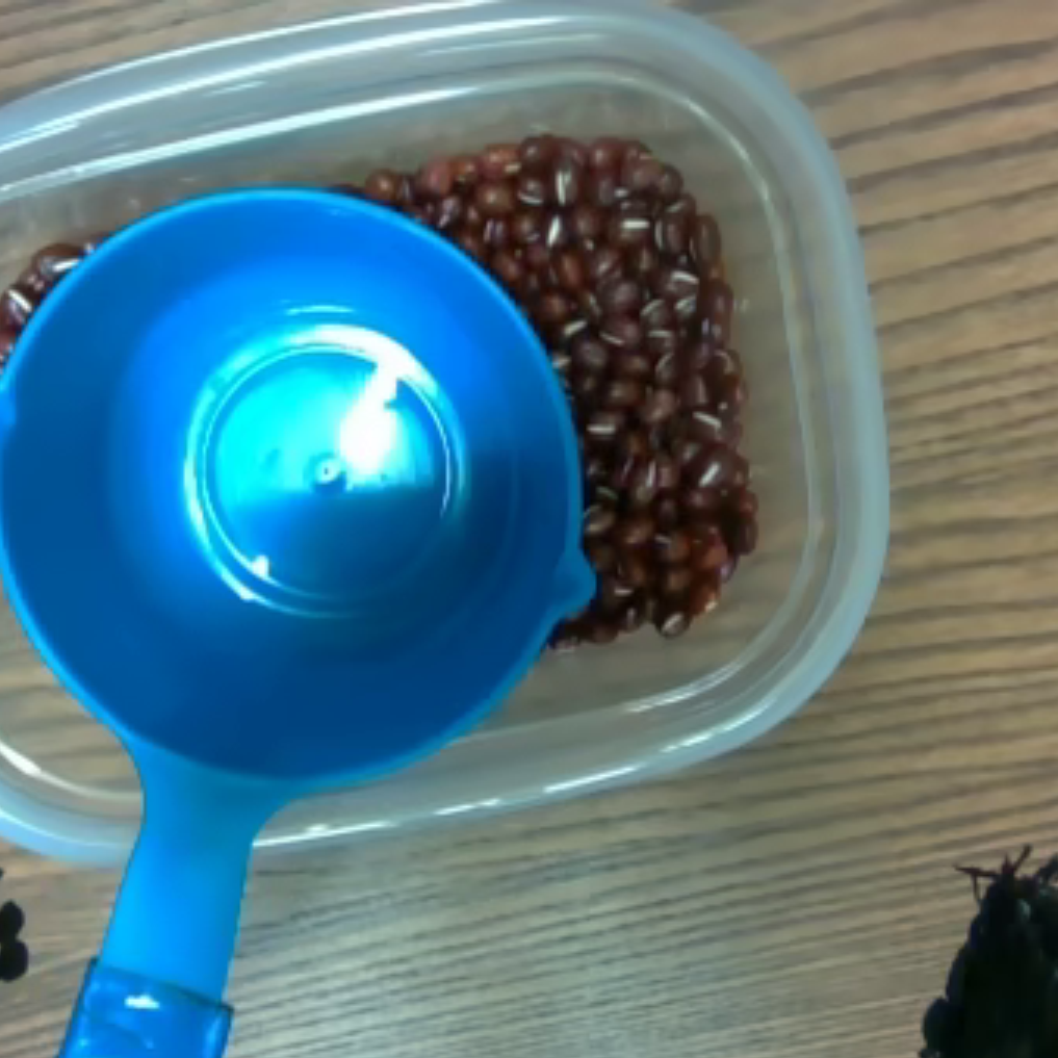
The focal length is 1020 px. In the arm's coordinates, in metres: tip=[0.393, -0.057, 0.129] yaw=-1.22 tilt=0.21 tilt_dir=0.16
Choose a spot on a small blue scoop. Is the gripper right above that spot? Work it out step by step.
Small blue scoop: pixel (273, 426)
Spot straight below the gripper: (467, 707)
Error right in the image ≈ -0.034 m
Error up in the image ≈ 0.037 m
Image right, in the arm's axes = (cos(yaw), sin(yaw)) = (cos(-1.22), sin(-1.22)) = (0.344, -0.939)
Image up, in the arm's axes = (-sin(yaw), cos(yaw)) = (0.939, 0.344)
Move = error right × image right + error up × image up = -0.034 × (0.344, -0.939) + 0.037 × (0.939, 0.344) = (0.023, 0.045) m
Goal = tip + move = (0.393, -0.057) + (0.023, 0.045) = (0.416, -0.012) m
Distance to move = √(0.023² + 0.045²) = 0.051 m
Lined up (within 0.02 m)? 0.051 ≥ 0.02, so no
